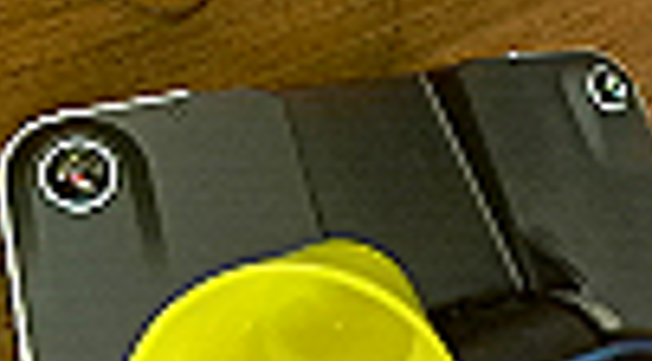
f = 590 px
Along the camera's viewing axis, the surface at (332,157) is 563 mm out.
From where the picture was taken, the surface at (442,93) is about 610 mm away.
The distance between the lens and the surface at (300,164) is 502 mm.
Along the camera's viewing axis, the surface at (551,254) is 546 mm out.
